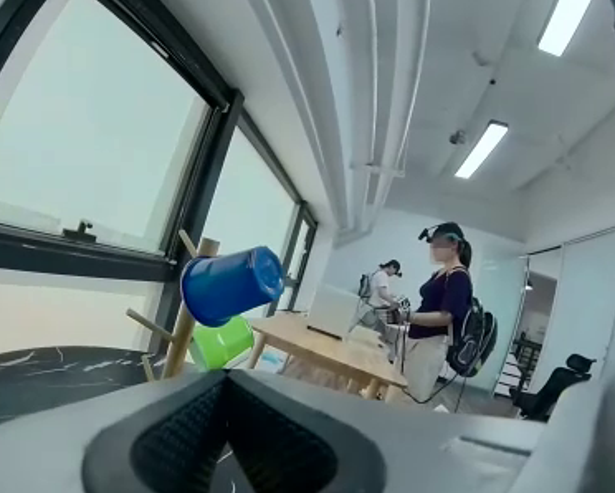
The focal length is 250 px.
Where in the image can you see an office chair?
(554,386)

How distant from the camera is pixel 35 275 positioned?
0.417 meters

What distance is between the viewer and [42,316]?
1.474 ft

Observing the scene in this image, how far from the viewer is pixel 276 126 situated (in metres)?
1.363

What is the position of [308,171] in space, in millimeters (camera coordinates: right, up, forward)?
(21, 581, 1930)

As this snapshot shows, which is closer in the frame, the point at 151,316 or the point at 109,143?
the point at 109,143

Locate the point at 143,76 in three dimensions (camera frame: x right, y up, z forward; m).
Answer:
(-0.526, 0.608, 0.633)

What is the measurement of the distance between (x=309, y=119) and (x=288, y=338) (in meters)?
1.232

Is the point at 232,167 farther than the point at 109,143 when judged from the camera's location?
Yes

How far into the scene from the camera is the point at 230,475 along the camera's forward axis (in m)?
0.291

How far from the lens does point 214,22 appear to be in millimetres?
656

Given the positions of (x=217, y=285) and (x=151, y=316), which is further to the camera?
(x=151, y=316)

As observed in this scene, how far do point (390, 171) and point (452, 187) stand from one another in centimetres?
323.9

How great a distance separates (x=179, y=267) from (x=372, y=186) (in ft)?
7.407

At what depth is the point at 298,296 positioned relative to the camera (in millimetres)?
3715

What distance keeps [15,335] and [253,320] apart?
1.056m

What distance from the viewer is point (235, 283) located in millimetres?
194

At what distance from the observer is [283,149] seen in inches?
65.08
